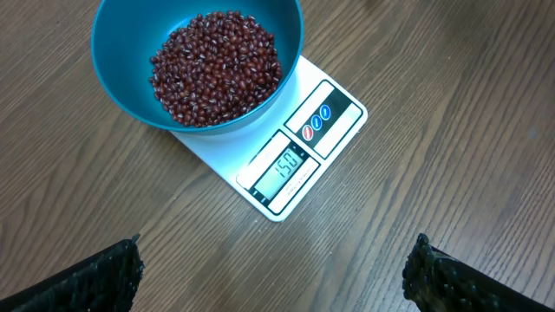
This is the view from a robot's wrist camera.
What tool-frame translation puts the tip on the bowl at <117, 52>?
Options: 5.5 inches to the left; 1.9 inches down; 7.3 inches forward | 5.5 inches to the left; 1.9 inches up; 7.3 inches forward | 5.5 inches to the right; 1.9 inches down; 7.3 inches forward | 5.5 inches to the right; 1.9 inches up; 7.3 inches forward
5.5 inches to the left; 1.9 inches up; 7.3 inches forward
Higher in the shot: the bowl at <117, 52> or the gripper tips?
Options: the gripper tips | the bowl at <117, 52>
the bowl at <117, 52>
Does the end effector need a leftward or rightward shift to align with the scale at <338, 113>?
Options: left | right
right
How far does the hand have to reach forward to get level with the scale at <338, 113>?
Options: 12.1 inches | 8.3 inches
8.3 inches
